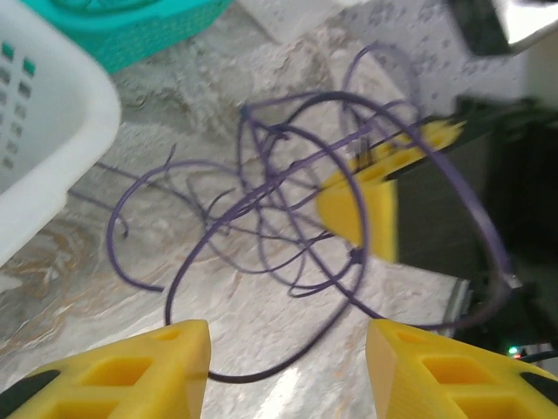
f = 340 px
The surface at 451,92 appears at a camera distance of 59.9 cm.
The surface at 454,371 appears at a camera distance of 7.2 cm.
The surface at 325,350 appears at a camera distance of 28.7 cm.
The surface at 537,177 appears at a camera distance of 12.0 cm.
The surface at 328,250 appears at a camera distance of 33.5 cm.
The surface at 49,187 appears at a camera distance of 12.8 cm.
